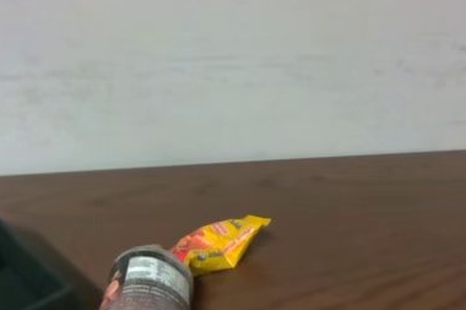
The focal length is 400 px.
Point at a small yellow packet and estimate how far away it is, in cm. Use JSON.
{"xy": [210, 250], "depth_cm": 37.3}
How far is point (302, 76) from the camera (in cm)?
55.2
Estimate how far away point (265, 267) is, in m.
0.391
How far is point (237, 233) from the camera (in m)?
0.392
